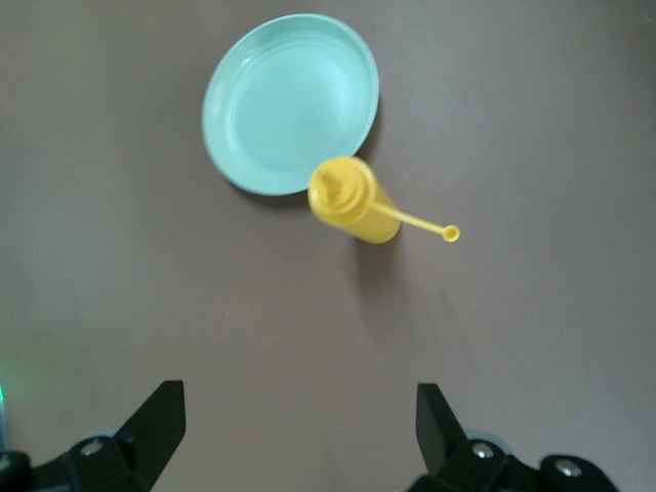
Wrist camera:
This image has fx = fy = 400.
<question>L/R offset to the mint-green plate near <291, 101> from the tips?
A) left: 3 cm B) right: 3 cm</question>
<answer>A</answer>
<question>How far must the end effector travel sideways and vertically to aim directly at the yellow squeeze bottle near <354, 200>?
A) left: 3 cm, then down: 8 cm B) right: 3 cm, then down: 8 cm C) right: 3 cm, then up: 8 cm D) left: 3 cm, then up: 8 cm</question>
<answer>C</answer>
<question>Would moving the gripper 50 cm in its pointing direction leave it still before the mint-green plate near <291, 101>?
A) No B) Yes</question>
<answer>A</answer>
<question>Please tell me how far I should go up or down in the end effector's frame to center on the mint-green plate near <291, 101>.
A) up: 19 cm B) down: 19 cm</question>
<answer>A</answer>
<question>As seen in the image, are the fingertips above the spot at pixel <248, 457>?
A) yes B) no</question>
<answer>A</answer>
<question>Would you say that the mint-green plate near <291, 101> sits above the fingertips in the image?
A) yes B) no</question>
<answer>A</answer>
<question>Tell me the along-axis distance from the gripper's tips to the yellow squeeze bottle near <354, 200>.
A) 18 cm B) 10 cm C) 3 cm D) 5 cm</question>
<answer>B</answer>
